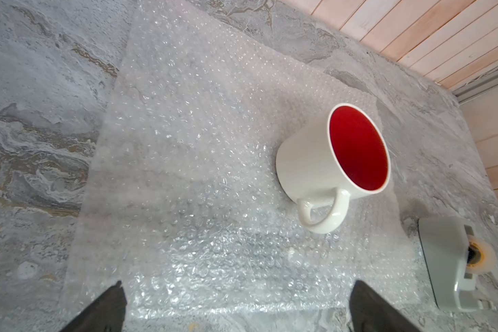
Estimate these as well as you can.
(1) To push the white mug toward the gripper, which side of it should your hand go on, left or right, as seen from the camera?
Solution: right
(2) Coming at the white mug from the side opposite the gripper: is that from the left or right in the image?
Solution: right
